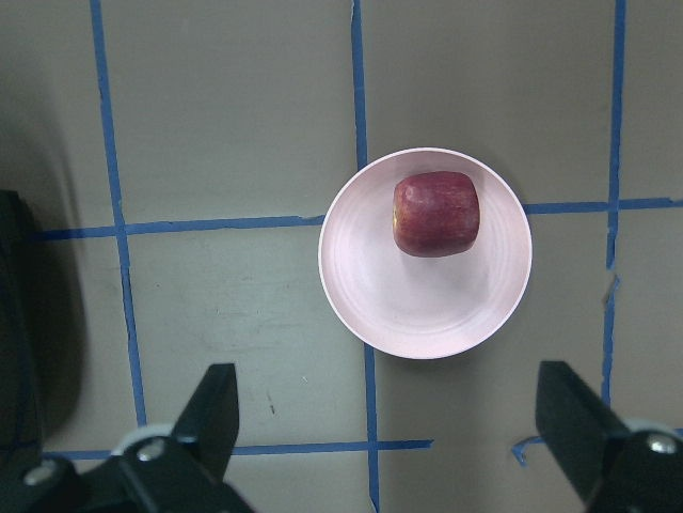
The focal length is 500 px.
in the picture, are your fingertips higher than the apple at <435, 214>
No.
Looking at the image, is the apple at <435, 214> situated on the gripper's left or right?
Right, I think.
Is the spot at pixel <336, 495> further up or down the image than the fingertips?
The spot at pixel <336, 495> is further down in the image.
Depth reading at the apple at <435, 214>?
Its depth is about 397 mm.
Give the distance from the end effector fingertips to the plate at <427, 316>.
Distance is 336 mm.
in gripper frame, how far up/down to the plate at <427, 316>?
Move 89 mm down.
